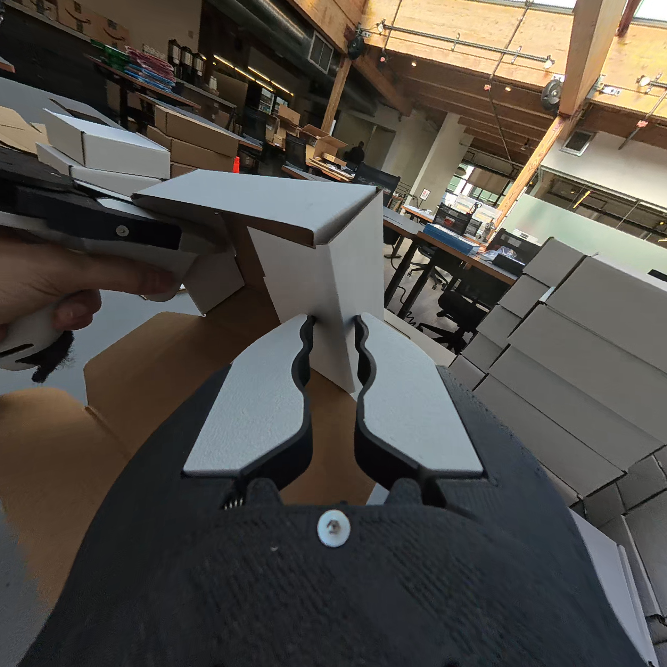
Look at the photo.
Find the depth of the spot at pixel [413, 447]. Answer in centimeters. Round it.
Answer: Close to 7 cm.
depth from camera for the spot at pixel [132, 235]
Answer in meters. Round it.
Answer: Depth: 0.15 m.
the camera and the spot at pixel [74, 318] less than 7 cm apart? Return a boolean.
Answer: False
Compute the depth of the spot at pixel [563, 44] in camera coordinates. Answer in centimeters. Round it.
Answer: Close to 452 cm.
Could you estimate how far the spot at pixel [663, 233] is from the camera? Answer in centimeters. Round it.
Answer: That's 497 cm.
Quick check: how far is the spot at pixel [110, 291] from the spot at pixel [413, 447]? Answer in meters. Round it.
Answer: Estimated: 0.45 m.
